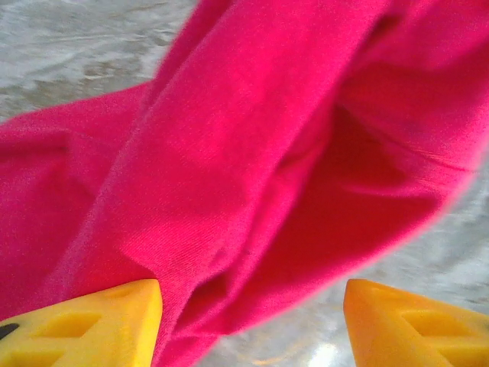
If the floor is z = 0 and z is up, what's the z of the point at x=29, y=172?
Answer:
~40 millimeters
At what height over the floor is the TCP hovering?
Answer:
~131 millimeters
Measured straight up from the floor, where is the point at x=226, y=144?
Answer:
~156 millimeters
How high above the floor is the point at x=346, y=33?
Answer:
~182 millimeters
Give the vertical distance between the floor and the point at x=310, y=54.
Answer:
~176 millimeters
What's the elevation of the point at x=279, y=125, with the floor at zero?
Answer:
~162 millimeters
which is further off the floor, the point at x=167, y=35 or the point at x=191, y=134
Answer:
The point at x=191, y=134
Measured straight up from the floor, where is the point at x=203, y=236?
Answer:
~138 millimeters
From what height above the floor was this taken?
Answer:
~224 millimeters
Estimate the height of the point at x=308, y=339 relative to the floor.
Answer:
~0 millimeters
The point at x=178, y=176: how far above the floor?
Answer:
~148 millimeters
